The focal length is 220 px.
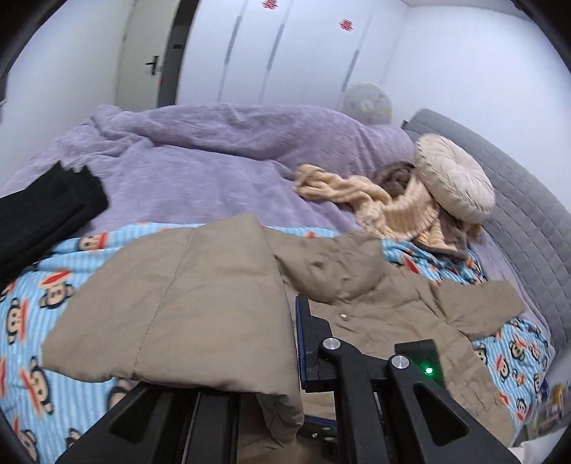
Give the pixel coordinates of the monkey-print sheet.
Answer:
[32, 297]

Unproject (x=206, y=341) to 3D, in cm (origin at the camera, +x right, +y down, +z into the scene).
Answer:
(-2.6, 3.2, 6.3)

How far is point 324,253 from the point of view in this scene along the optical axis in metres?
0.361

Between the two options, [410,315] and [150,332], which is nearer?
[150,332]

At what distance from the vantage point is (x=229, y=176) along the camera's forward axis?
20.95 inches

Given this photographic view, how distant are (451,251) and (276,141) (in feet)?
2.086

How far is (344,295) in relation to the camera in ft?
1.095

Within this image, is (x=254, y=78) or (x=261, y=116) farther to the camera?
(x=254, y=78)

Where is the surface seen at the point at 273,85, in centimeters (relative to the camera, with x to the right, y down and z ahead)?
(-12.5, -141.2, 158.6)

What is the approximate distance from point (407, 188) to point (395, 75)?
5.740ft

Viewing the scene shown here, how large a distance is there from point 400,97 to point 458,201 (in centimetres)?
159.4

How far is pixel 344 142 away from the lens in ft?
2.166

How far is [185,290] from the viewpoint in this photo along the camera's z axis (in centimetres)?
8.2

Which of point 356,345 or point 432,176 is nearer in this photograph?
point 356,345

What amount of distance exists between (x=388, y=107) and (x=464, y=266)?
5.316 ft

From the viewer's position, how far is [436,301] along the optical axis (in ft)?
1.219

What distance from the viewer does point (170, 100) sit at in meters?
1.485

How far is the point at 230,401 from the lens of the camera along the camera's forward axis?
50mm
